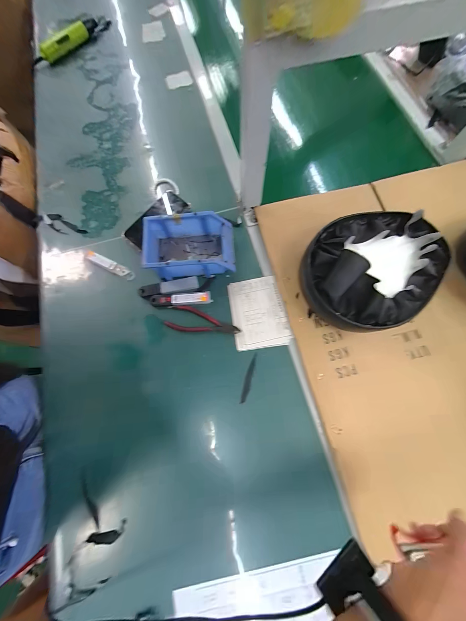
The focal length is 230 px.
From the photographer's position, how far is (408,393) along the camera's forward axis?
19.59 inches

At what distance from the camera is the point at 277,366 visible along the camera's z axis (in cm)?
62.0

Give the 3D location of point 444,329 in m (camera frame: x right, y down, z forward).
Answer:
(0.460, 0.042, 0.493)

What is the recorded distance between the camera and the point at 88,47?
2.475 feet

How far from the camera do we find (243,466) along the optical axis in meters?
0.548

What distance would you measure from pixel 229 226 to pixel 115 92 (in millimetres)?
632

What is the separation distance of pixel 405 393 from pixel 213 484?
479 millimetres

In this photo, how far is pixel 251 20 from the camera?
272 mm

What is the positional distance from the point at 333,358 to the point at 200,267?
0.319 metres

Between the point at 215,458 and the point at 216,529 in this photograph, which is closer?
the point at 216,529

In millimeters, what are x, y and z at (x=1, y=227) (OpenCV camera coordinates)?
(-550, -198, 539)

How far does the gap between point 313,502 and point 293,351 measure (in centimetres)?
31.3

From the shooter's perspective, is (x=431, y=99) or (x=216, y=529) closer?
(x=216, y=529)

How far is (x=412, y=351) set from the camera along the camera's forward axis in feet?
1.464

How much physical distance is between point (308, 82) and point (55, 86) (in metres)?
0.813

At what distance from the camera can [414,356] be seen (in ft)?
1.465

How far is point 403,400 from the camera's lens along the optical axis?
1.630ft

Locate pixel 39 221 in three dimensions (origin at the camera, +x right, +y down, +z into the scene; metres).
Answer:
(-0.494, -0.227, 0.577)

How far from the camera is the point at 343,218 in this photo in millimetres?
435

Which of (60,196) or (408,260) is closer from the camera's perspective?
(408,260)

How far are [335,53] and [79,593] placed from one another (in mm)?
876

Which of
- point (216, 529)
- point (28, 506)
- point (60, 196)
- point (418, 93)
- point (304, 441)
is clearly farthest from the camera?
point (418, 93)

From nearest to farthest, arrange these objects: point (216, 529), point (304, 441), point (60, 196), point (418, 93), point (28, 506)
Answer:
point (28, 506)
point (216, 529)
point (304, 441)
point (60, 196)
point (418, 93)
